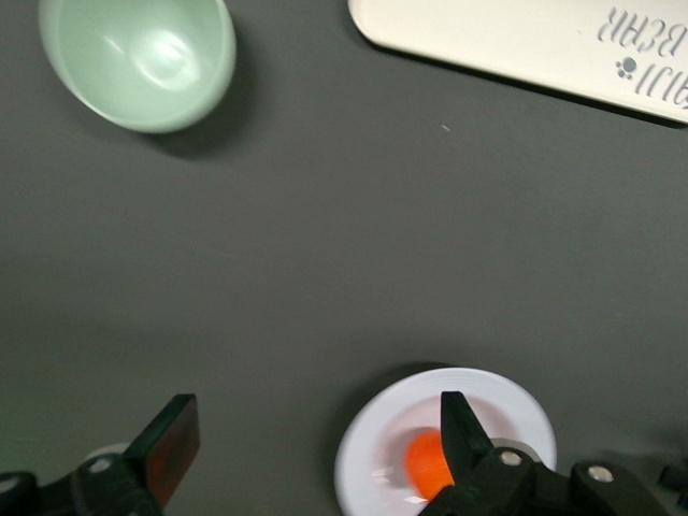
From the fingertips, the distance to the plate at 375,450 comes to 28.4 centimeters.
